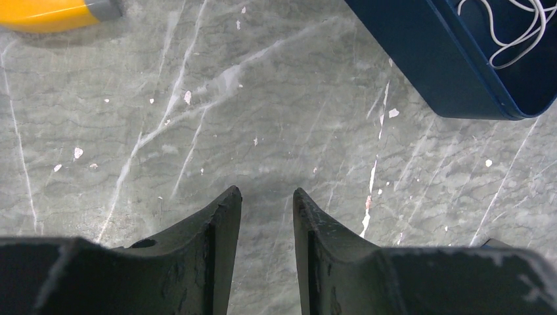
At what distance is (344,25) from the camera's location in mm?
186

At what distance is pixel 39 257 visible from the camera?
1.30 inches

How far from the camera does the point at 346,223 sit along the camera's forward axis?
0.214m

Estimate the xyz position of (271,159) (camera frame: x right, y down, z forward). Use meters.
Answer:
(-0.004, 0.000, 0.188)

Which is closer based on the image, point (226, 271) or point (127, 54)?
point (226, 271)

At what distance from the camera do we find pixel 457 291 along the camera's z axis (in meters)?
0.031

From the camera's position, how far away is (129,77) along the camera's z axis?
15.6 centimetres

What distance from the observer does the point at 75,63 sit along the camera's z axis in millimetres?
148

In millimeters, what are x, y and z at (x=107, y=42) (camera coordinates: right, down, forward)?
(-91, -62, 150)

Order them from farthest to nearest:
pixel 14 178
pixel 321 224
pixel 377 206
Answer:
1. pixel 377 206
2. pixel 14 178
3. pixel 321 224

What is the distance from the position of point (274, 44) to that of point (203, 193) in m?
0.103

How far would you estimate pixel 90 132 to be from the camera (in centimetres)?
15.5

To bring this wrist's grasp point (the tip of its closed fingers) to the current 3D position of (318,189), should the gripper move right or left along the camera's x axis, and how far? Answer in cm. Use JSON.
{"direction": "right", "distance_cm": 3.5}

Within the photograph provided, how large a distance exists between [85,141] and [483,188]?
0.306m

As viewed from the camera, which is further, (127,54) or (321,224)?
(127,54)

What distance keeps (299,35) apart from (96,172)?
0.480ft

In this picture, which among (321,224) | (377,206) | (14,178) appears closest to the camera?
(321,224)

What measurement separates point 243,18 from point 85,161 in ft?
0.400

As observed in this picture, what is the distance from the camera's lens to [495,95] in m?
0.164

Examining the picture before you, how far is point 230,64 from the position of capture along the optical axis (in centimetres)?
17.0

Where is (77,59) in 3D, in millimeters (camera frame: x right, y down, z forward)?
(-105, -53, 147)

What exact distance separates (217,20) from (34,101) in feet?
0.347

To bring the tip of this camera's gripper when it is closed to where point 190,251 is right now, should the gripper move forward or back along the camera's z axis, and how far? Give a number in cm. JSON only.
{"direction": "back", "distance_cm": 8.1}

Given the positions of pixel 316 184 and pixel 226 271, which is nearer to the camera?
pixel 226 271

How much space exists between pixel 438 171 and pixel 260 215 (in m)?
0.151

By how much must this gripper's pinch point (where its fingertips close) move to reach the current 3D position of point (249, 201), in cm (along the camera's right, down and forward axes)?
(-1.2, 1.1, 4.0)

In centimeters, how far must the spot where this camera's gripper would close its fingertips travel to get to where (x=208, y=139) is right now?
5.3
